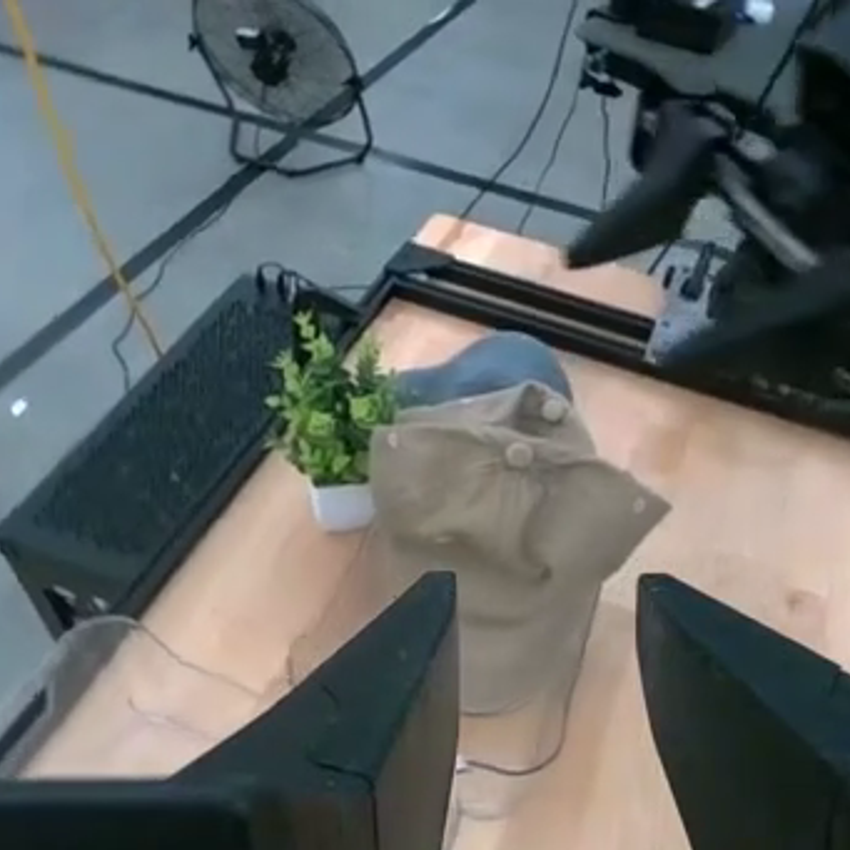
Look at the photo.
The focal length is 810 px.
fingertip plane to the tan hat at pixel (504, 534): 33.1 centimetres
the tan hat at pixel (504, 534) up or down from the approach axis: down
